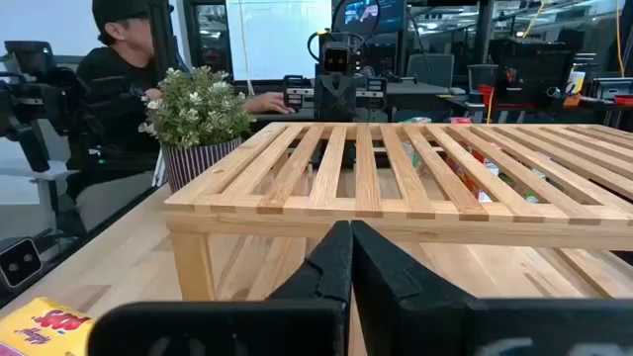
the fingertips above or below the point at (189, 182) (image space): below
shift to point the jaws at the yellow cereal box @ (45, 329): left 14.2 cm, down 6.4 cm
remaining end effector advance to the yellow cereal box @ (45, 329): 1.9 cm
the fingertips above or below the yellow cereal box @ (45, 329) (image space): above
